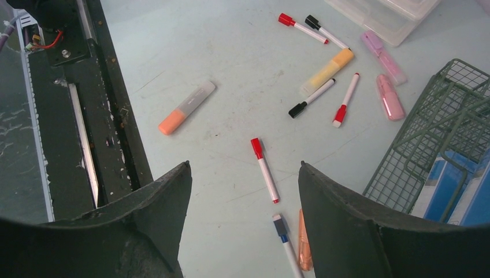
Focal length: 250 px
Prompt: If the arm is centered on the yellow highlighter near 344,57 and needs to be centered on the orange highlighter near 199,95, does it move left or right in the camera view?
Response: left

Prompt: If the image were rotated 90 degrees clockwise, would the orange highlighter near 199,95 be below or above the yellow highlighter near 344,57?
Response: above

